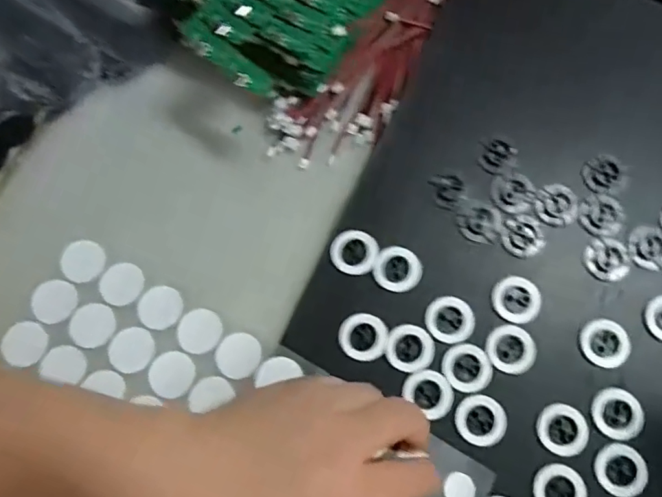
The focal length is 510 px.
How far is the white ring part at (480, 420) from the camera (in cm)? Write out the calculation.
Endpoints: (454, 420), (507, 420)
Real span ≈ 3.1 cm
Span in pixels = 507 − 454 = 53 px
Depth = focal length × real span ÷ span in pixels = 510 × 3.1 ÷ 53 = 29.8 cm
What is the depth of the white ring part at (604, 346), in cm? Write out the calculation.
Endpoints: (579, 344), (630, 344)
Real span ≈ 3.2 cm
Span in pixels = 630 − 579 = 51 px
Depth = focal length × real span ÷ span in pixels = 510 × 3.2 ÷ 51 = 32.0 cm
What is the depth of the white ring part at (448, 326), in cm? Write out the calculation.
Endpoints: (424, 320), (475, 320)
Real span ≈ 3.1 cm
Span in pixels = 475 − 424 = 51 px
Depth = focal length × real span ÷ span in pixels = 510 × 3.1 ÷ 51 = 31.0 cm
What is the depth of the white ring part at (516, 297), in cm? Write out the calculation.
Endpoints: (490, 299), (541, 299)
Real span ≈ 3.2 cm
Span in pixels = 541 − 490 = 51 px
Depth = focal length × real span ÷ span in pixels = 510 × 3.2 ÷ 51 = 32.0 cm
